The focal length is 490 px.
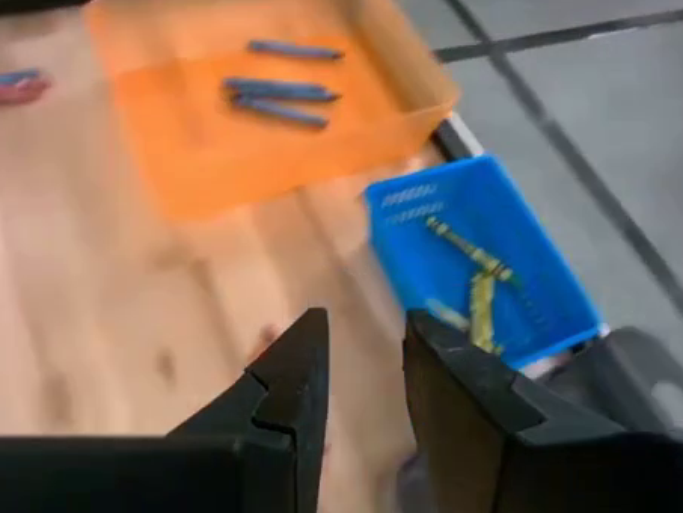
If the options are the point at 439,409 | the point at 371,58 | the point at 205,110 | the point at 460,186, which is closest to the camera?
the point at 439,409

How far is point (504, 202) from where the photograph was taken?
376mm

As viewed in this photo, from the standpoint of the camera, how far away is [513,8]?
80.19 inches

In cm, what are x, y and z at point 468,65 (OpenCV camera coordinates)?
(46.6, -70.5, 181.4)

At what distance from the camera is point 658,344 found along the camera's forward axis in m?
0.30

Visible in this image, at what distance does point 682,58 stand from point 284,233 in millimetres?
2384

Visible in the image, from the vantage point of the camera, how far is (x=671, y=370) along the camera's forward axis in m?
0.30

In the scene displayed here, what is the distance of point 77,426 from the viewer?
0.29 m

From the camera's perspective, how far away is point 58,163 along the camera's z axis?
374 mm

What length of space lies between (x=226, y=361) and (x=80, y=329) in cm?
9.9

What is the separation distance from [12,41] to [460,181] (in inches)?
16.15

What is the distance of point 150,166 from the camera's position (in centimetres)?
38.6

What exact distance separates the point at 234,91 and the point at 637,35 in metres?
2.28

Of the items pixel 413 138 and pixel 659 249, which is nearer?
pixel 413 138

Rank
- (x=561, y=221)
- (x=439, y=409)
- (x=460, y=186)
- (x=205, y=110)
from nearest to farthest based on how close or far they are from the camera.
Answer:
1. (x=439, y=409)
2. (x=460, y=186)
3. (x=205, y=110)
4. (x=561, y=221)

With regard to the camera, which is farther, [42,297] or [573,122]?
[573,122]

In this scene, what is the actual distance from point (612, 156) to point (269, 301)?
172.5 cm

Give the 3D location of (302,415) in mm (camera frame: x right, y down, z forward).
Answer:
(-5, 20, 63)

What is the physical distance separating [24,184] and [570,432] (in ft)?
1.34

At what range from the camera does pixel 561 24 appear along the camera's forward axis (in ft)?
6.69

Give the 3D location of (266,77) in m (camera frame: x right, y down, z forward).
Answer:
(-0.071, -0.167, 0.454)

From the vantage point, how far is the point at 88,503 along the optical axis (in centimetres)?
3.4

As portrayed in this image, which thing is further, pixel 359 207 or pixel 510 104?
pixel 510 104
